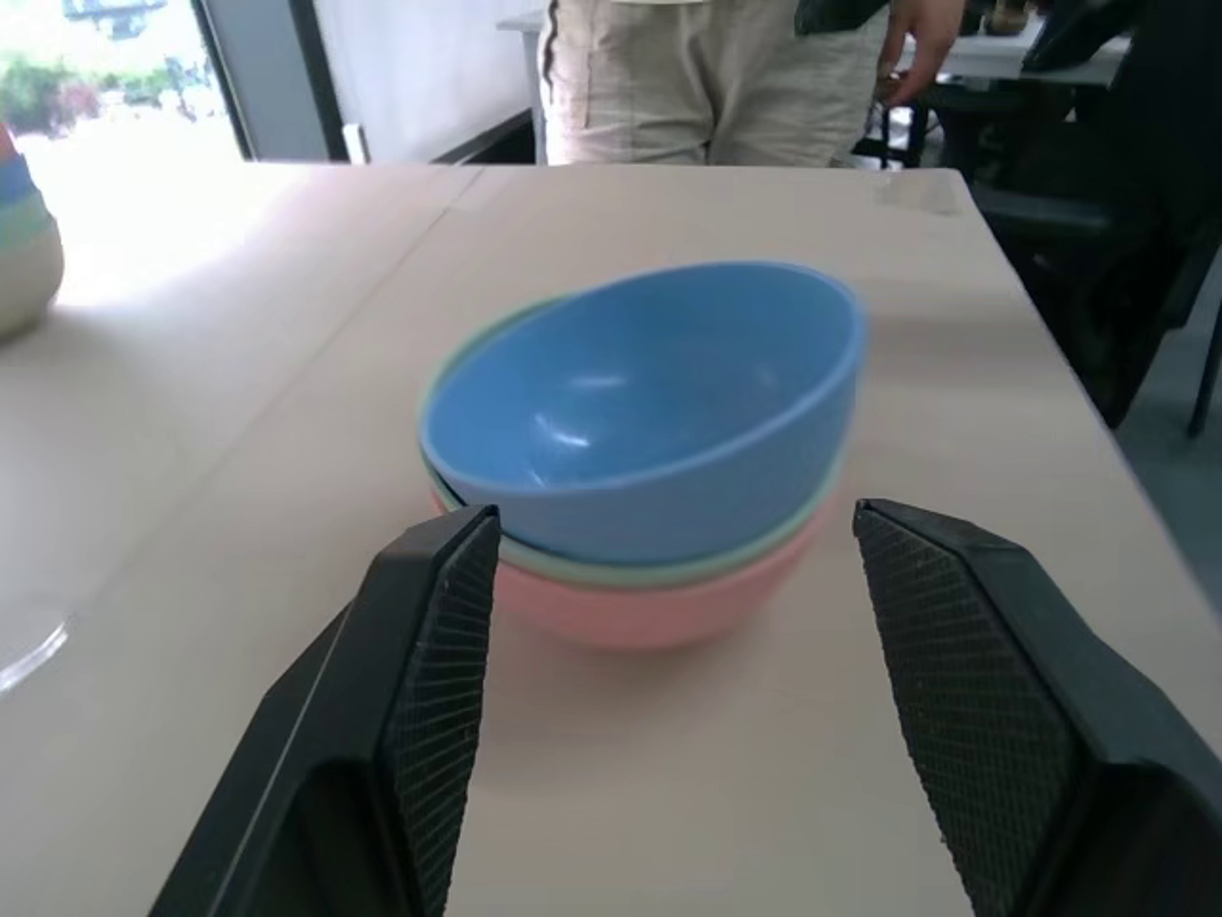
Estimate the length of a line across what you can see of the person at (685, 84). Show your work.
True size ≈ 43.3 cm
Edge pixels: (541, 84), (927, 84)
Size in the image = 927 − 541 = 386 px
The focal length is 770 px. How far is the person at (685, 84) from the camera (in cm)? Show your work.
Depth = focal length × true size / size in the image = 770 × 43.3 / 386 = 86.4 cm
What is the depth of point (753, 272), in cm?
24.8
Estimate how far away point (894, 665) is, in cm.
9.4
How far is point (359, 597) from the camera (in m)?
0.074
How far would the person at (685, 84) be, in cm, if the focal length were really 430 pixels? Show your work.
Depth = focal length × true size / size in the image = 430 × 43.3 / 386 = 48.2 cm
